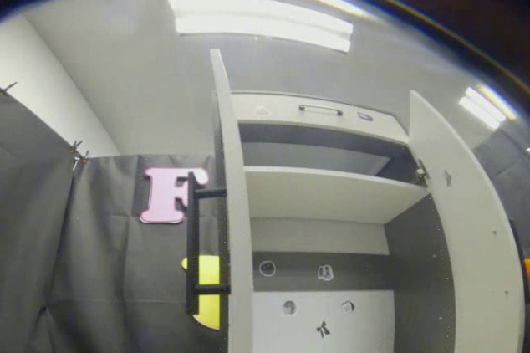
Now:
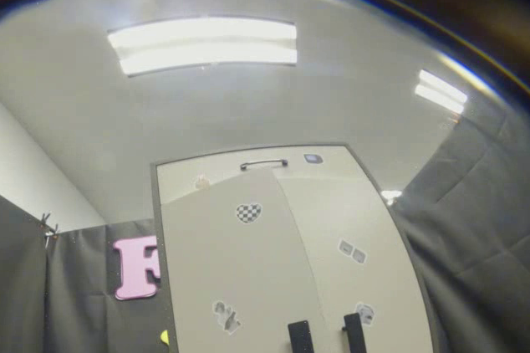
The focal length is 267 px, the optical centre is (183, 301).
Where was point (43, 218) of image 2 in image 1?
[74, 144]
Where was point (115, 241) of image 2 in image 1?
[147, 169]
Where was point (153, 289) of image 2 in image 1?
[180, 216]
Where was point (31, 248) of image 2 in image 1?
[58, 168]
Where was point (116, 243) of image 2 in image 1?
[148, 171]
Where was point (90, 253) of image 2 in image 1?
[120, 177]
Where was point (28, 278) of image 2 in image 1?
[51, 194]
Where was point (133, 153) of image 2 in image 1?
[171, 100]
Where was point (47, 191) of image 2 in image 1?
[76, 123]
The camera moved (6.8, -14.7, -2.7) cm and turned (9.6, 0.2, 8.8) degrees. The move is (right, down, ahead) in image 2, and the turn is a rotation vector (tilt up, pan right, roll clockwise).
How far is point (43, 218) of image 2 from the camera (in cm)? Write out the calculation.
In image 1: (74, 144)
Lens distortion: too large to triangulate
Depth ≈ 130.5 cm
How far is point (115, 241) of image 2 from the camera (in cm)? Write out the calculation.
In image 1: (147, 169)
Lens distortion: too large to triangulate
Depth ≈ 124.6 cm
